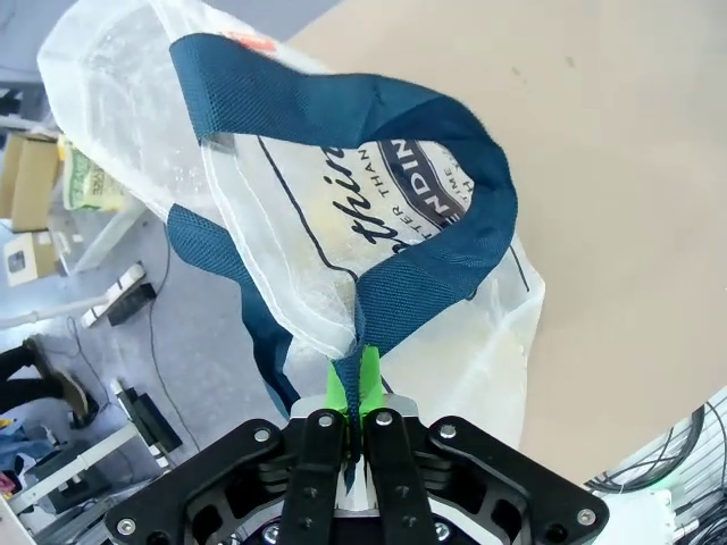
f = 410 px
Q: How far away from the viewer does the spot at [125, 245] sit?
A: About 60.6 in from the camera.
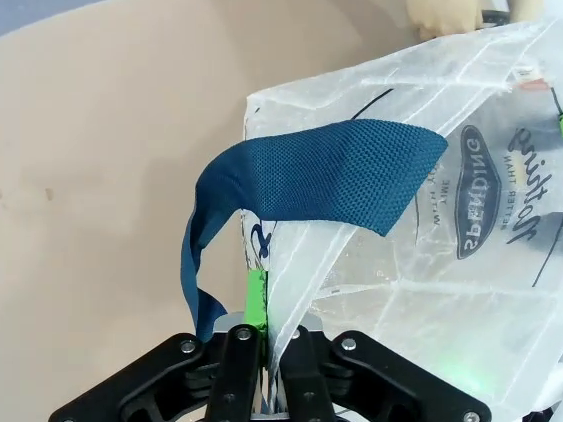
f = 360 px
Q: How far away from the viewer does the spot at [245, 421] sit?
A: About 2.9 in from the camera.
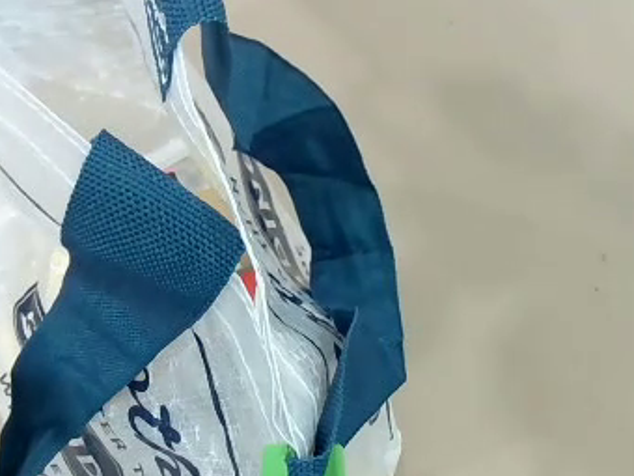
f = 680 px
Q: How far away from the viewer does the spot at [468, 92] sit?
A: About 20.1 in from the camera.
